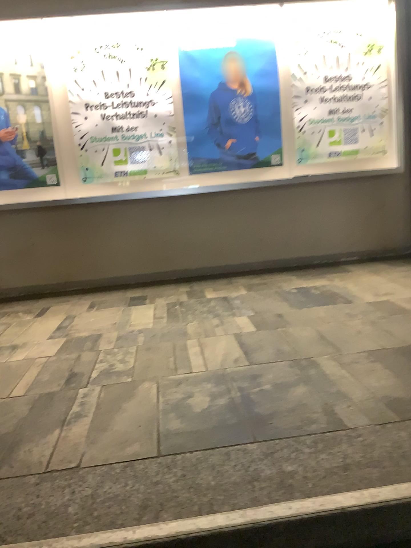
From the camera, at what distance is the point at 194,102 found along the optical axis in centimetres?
387

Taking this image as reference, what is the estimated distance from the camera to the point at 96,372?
199 centimetres

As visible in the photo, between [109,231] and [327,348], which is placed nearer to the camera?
[327,348]

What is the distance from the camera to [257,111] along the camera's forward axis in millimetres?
3932

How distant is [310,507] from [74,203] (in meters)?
3.32

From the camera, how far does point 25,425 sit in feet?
5.07

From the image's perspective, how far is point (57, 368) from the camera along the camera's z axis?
82.4 inches

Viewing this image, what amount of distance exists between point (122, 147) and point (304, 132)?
62.4 inches

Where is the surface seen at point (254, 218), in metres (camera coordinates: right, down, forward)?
(0.45, -0.45, 4.12)

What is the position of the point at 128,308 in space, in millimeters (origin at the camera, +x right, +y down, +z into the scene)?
(-523, 276, 3131)

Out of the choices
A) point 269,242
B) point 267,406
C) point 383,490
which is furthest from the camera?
point 269,242

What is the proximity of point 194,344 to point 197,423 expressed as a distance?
81 cm

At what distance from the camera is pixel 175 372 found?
1.92 metres

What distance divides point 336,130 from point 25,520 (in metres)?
3.80

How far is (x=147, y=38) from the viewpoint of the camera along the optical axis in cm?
373

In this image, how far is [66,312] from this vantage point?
10.5 feet

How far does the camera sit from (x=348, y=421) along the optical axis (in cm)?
139

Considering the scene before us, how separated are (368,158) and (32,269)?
10.3 feet

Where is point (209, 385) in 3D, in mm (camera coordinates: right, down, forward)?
(20, 452, 1757)

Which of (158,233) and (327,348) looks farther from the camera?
(158,233)

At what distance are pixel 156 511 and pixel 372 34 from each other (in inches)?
163

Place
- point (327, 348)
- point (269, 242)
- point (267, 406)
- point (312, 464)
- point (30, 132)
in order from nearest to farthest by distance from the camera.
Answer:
point (312, 464) → point (267, 406) → point (327, 348) → point (30, 132) → point (269, 242)

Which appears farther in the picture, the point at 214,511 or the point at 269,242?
the point at 269,242
